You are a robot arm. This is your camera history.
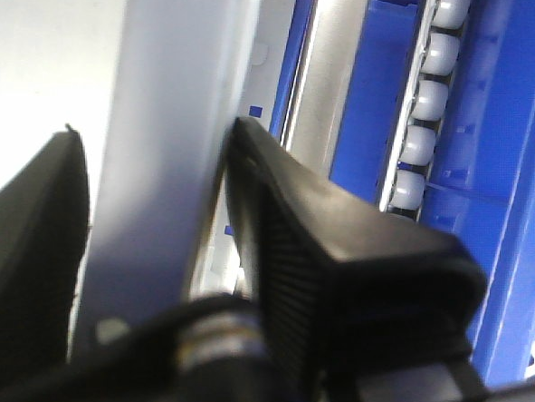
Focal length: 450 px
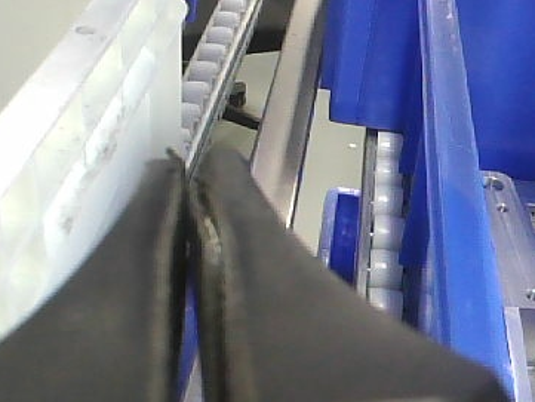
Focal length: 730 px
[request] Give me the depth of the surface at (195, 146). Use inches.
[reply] roughly 23.3 in
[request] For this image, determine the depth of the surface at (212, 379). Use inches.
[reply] roughly 3.2 in
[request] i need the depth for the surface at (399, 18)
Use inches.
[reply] roughly 20.9 in
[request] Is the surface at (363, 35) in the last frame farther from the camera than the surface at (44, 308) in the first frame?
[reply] yes
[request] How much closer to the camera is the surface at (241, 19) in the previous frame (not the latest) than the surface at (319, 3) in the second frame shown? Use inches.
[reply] 25.4 in
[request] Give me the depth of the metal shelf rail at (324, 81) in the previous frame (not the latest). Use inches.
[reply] roughly 10.6 in
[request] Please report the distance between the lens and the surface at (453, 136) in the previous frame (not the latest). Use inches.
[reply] roughly 11.7 in
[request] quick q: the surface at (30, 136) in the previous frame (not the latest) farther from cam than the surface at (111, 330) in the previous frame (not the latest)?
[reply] yes
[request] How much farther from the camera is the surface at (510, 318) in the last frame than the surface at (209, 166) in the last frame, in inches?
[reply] roughly 10.2 in
